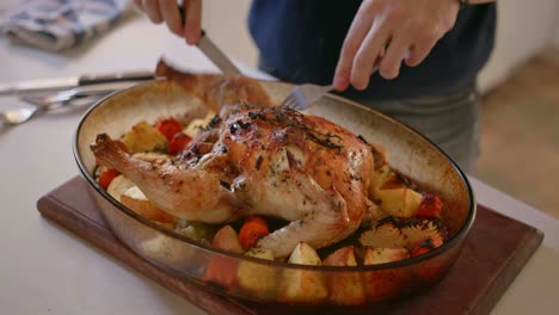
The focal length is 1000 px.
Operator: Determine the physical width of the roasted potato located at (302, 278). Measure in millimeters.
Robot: Roughly 36 mm.
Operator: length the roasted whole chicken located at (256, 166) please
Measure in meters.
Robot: Roughly 0.254 m.
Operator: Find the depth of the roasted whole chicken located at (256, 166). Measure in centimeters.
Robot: Roughly 93.1 cm.
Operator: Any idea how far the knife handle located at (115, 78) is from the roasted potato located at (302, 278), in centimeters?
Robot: Roughly 54.3 cm.
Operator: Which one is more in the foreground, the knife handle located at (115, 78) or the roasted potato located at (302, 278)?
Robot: The roasted potato.
